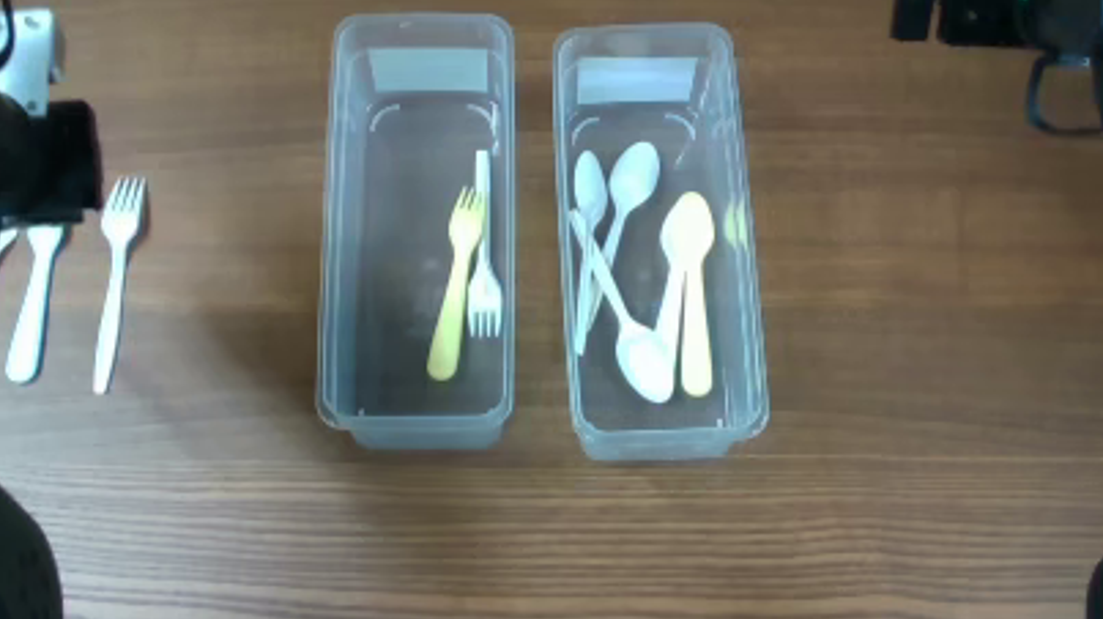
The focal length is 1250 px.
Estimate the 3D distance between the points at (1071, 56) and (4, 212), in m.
0.569
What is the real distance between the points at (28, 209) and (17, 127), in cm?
6.9
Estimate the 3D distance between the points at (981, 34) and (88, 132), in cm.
50.5
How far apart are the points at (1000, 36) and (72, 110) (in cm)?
52.4
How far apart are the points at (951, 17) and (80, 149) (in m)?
0.494
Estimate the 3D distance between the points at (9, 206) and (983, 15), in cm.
55.2
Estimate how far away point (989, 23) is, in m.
0.670
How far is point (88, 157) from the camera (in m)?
0.728
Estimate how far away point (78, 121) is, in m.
0.729
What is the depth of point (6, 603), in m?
0.468
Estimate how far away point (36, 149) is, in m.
0.696
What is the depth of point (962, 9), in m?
0.667
